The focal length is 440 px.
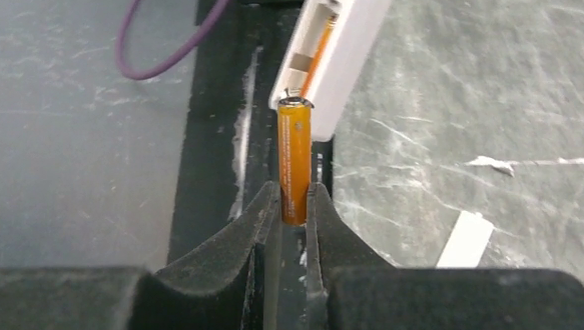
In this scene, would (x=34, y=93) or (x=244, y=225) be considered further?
(x=34, y=93)

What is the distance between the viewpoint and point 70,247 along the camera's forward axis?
358 mm

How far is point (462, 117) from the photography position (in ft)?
1.10

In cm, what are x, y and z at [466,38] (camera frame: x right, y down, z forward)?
(14.9, -10.8, 35.8)

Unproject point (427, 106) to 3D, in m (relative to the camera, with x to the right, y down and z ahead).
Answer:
(0.110, -0.048, 0.345)

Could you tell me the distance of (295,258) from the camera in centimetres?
8.3

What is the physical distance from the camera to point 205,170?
1.168 feet

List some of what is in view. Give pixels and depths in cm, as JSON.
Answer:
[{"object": "orange battery", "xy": [294, 161], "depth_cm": 13.8}, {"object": "remote control", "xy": [358, 9], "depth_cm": 16.7}]

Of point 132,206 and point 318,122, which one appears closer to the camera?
point 318,122

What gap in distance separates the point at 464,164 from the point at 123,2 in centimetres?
35.9

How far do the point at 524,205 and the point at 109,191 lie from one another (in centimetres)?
32.3

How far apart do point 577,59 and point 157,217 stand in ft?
1.18

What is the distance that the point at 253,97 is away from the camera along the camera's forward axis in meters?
0.37

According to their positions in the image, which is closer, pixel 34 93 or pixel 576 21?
pixel 576 21

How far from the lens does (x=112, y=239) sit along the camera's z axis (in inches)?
13.89

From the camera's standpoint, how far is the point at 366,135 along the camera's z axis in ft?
1.14

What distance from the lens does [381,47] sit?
0.37 meters

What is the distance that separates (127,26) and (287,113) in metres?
0.35
